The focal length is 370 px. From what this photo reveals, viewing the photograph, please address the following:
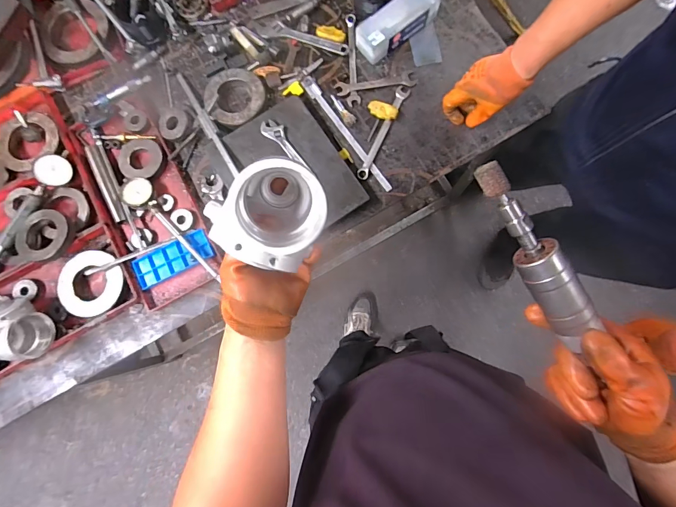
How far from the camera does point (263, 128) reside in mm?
690

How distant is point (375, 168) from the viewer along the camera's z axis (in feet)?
2.305

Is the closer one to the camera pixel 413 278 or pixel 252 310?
pixel 252 310

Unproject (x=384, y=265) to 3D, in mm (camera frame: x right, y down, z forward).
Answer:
(210, 50, 1628)

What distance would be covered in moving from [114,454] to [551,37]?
2.062 metres

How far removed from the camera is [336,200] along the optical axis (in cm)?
66.7

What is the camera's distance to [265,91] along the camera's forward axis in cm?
72.7

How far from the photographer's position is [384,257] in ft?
5.328

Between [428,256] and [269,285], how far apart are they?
4.296ft

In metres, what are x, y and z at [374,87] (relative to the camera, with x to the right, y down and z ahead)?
(0.075, -0.329, 0.729)

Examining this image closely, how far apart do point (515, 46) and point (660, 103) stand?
0.821 ft

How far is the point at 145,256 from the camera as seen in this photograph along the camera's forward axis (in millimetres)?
709

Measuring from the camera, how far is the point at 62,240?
0.714 metres

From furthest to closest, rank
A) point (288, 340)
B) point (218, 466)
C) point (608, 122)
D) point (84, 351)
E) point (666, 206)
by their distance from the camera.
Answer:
point (288, 340) → point (84, 351) → point (608, 122) → point (666, 206) → point (218, 466)

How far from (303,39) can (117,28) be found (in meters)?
0.381

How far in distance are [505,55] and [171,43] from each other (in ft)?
2.161

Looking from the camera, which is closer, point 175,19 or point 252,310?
point 252,310

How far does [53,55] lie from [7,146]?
199 millimetres

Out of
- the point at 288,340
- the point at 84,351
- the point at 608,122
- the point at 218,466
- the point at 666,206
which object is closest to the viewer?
the point at 218,466

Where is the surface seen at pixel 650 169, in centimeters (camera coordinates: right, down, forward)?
(40.2, -10.8, 45.5)

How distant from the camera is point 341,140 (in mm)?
718

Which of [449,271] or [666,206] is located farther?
[449,271]

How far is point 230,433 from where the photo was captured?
0.375 m
